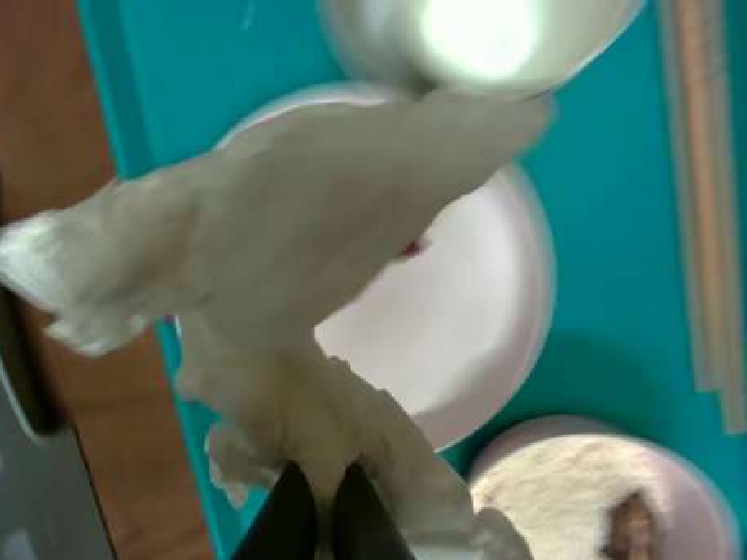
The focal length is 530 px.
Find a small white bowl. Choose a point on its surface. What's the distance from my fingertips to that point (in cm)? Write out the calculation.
Where the fingertips would meet: at (320, 489), depth: about 9.5 cm
Small white bowl: at (437, 335), depth: about 27.9 cm
Forward = object depth - fingertip depth = 27.9 - 9.5 = 18.4 cm
Right of the fingertips: about 6.1 cm
Down from the fingertips: about -1.3 cm
Total distance = sqrt(forward^2 + right^2 + down^2) = sqrt(18.4^2 + 6.1^2 + (-1.3)^2) = 19.4 cm
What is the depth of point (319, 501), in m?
0.084
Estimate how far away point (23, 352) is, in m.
0.332
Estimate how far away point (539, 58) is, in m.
0.243
